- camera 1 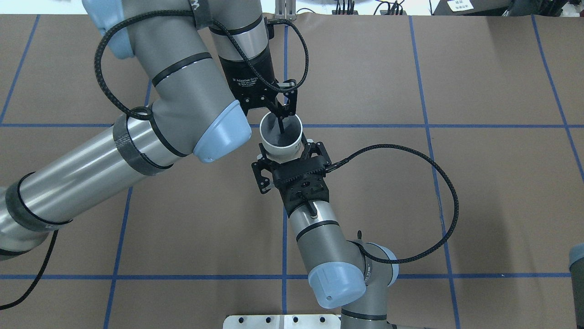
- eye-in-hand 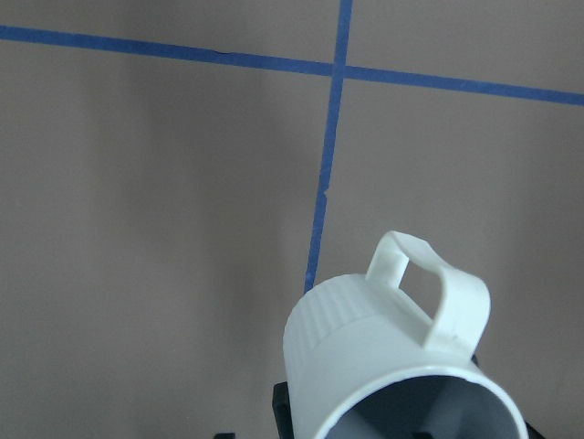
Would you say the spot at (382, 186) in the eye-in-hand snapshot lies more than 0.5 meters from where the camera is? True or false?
False.

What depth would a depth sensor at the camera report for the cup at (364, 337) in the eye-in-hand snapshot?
About 0.157 meters.

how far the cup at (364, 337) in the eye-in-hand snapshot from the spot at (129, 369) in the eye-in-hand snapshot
About 0.326 meters.

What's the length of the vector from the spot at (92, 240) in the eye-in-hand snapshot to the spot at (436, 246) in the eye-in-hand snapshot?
About 0.312 meters.

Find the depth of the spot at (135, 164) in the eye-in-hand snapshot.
About 0.353 meters.

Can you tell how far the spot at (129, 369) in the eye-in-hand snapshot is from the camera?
About 0.408 meters.

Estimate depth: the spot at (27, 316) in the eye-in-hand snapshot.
About 0.382 meters.

